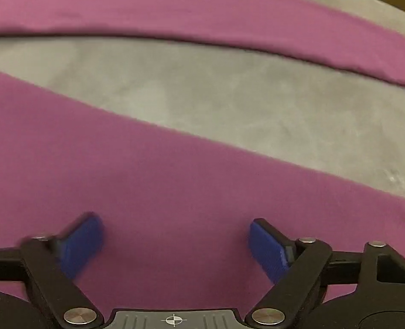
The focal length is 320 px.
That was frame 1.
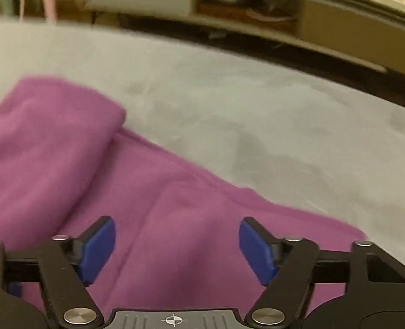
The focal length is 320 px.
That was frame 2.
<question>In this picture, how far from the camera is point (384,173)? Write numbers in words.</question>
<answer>thirty-seven centimetres</answer>
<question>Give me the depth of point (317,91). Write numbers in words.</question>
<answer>forty-nine centimetres</answer>
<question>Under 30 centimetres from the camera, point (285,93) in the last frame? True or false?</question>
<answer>false</answer>
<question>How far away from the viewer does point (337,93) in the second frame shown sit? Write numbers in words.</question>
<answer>forty-nine centimetres</answer>
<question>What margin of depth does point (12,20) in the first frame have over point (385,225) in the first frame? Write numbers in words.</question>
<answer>eight centimetres</answer>
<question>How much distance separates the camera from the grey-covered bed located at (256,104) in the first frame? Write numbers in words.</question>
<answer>twenty-two centimetres</answer>
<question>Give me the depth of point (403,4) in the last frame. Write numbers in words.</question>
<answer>one hundred fifteen centimetres</answer>
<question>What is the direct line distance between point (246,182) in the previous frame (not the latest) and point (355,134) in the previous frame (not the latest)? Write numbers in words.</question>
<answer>ten centimetres</answer>
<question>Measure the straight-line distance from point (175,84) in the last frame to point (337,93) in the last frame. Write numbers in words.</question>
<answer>twenty-seven centimetres</answer>
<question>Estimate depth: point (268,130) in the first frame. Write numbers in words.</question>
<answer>twenty centimetres</answer>
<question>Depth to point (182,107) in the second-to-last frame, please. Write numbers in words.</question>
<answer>twenty-one centimetres</answer>
